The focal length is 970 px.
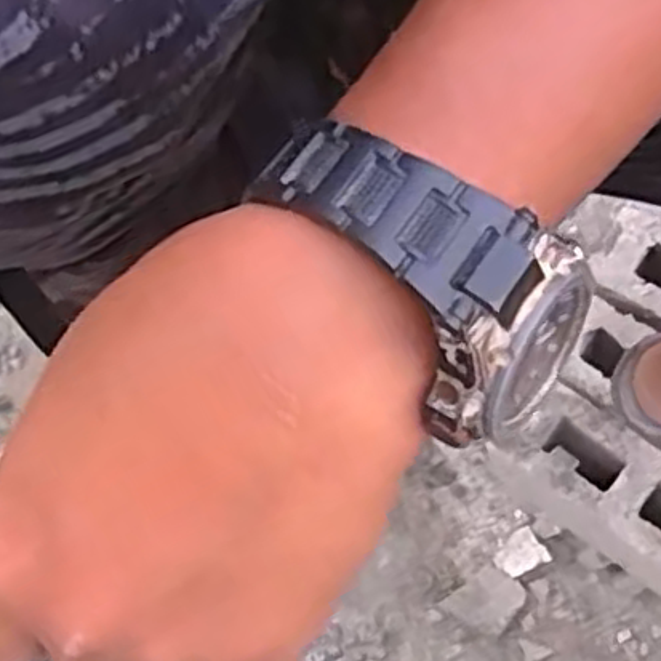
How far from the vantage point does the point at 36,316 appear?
1.767 ft

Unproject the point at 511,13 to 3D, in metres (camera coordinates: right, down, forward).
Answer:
(0.038, -0.065, 0.206)

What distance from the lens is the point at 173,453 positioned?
0.669ft

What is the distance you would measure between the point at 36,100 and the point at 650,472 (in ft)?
2.477

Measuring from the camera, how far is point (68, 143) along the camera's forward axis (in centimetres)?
29.8

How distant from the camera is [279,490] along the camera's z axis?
20.4 centimetres

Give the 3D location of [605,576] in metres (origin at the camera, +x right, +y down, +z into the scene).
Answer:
(0.354, 0.318, 1.195)

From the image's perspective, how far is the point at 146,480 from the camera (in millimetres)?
207

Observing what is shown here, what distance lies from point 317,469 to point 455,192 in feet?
0.208

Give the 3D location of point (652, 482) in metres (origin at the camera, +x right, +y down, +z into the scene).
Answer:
(0.309, 0.146, 0.892)

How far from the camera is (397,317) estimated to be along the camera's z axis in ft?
0.673

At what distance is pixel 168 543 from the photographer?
209 mm

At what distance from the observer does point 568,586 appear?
1208mm

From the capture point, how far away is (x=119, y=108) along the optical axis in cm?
29.3
